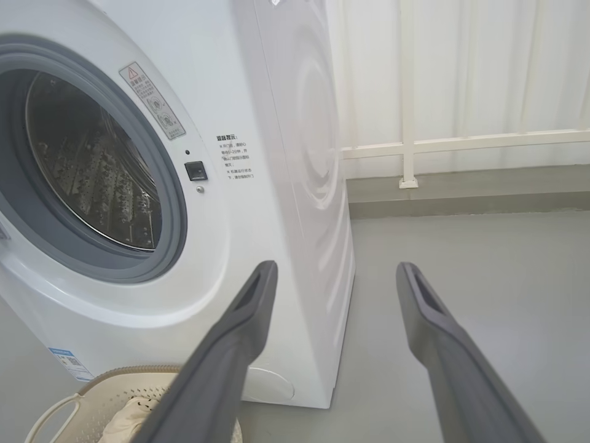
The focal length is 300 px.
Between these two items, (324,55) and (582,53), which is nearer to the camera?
(324,55)

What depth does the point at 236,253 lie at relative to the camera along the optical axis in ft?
1.22

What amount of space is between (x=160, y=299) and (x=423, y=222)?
0.85m

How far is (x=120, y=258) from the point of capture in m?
0.52

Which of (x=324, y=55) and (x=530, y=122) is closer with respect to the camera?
(x=324, y=55)

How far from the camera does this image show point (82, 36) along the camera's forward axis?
0.32 meters

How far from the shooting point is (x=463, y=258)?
804 mm

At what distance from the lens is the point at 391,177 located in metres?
1.21

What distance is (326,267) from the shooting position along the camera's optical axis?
51.8 centimetres

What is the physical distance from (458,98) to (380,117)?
0.880 feet

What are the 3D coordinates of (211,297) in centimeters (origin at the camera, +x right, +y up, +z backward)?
(-11.5, -10.5, -42.1)

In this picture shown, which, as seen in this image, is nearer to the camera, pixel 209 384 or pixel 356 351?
pixel 209 384

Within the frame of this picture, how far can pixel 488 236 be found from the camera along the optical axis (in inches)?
34.09

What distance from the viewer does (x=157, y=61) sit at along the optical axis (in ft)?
0.96

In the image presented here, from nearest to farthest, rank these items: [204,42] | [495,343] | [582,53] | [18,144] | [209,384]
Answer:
1. [209,384]
2. [204,42]
3. [18,144]
4. [495,343]
5. [582,53]

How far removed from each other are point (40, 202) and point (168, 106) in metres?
0.34

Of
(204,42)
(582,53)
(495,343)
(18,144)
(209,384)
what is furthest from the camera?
(582,53)

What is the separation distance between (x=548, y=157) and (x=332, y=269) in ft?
3.44

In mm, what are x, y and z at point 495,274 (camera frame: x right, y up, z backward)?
(516, -136, -718)

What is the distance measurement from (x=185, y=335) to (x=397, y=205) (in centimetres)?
83.2

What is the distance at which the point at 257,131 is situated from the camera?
29.8 cm

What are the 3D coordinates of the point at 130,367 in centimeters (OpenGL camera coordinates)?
(-28.4, -25.2, -52.7)

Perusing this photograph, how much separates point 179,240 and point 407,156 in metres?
0.90
